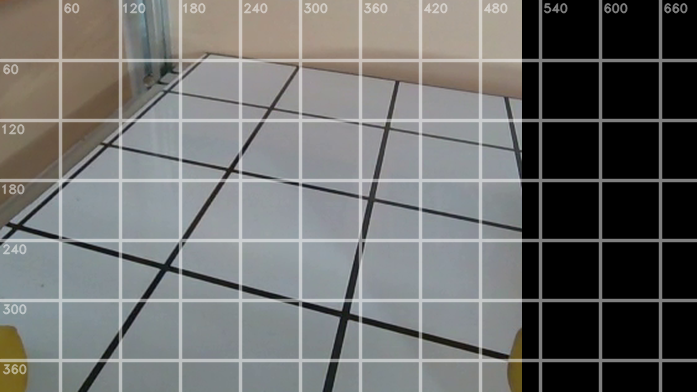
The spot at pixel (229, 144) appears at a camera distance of 376 mm.
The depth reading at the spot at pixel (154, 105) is 427 mm.
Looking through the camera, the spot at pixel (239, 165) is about 353 mm away.
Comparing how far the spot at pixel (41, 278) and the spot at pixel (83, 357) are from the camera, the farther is the spot at pixel (41, 278).
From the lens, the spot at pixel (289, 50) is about 498 mm away.
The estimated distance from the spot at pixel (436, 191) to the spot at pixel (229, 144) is 154 mm.
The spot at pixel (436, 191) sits 332 mm from the camera.
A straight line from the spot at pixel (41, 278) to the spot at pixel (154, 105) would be 207 mm long.
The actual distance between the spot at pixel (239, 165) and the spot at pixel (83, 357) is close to 172 mm.
